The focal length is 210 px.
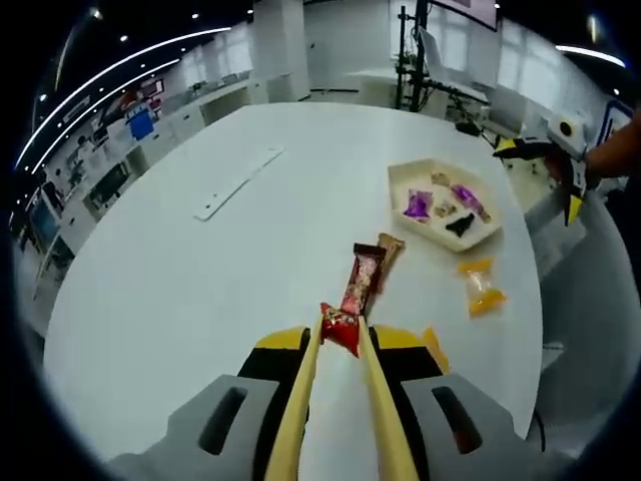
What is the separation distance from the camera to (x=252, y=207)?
34.8 centimetres

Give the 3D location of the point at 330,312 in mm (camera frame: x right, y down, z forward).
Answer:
(-4, 50, 138)

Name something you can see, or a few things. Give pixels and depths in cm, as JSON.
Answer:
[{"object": "flat white strip", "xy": [238, 183], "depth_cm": 40.3}, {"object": "small red snack packet", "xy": [339, 328], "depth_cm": 12.9}, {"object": "maroon packet", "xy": [363, 280], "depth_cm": 22.5}, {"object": "cream tray", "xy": [403, 196], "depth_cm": 34.0}]

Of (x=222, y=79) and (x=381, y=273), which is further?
(x=222, y=79)

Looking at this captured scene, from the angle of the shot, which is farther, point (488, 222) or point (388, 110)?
point (388, 110)

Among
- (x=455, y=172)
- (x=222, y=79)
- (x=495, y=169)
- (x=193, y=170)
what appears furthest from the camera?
(x=222, y=79)

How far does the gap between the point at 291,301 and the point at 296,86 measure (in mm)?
4337

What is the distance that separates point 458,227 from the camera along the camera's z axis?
276 mm

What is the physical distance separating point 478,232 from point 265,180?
39.5 cm

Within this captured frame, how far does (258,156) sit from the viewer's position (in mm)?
478

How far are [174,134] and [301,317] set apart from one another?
7.606 ft

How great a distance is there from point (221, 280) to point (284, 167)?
0.896 ft

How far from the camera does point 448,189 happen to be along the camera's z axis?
13.83 inches

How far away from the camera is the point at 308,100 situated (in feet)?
11.76

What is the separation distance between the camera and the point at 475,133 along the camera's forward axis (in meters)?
0.56

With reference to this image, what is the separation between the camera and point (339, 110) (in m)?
0.70

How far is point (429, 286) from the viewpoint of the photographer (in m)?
0.24

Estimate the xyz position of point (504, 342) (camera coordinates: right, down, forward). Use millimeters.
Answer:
(207, 128, 174)
